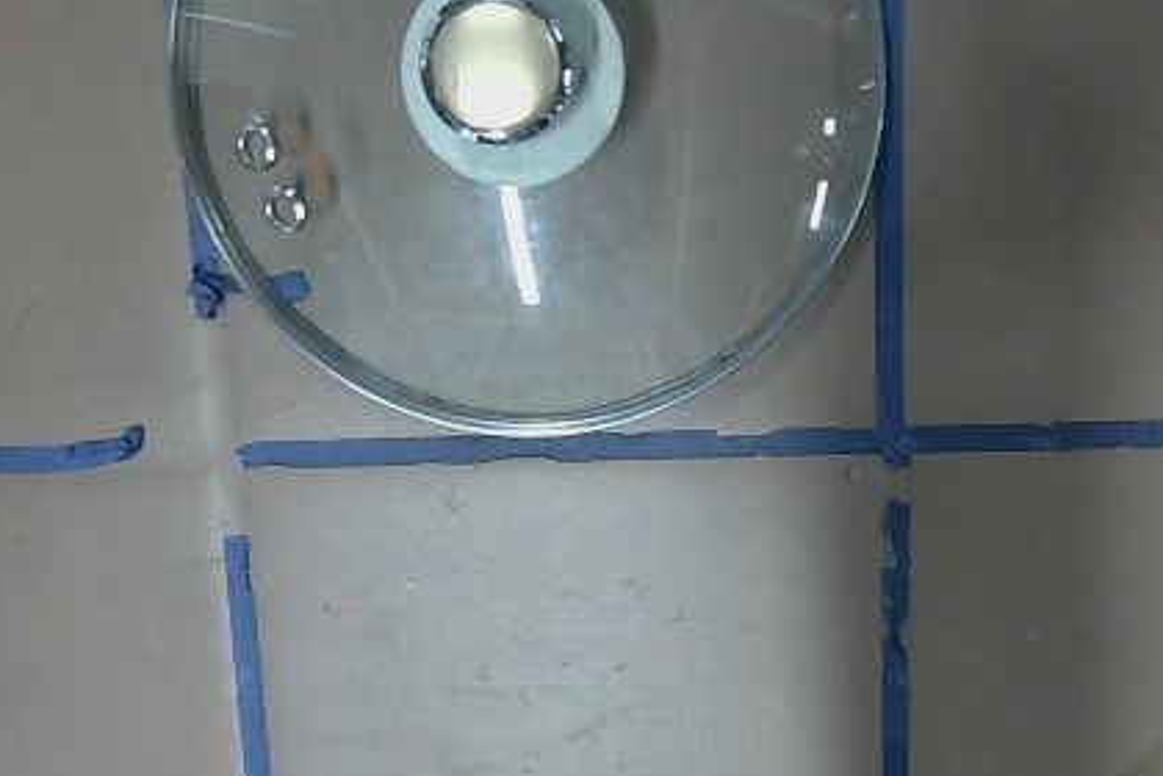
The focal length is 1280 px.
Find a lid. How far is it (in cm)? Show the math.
Location: (641, 253)
Opposite edges: (173, 92), (881, 92)
Size in pixels = 881 - 173 = 708 px
Physical size ≈ 24.1 cm
Depth = focal length × physical size / size in pixels = 1280 × 24.1 / 708 = 43.6 cm
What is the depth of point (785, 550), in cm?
46.1
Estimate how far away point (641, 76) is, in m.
0.434
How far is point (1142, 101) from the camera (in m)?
0.428
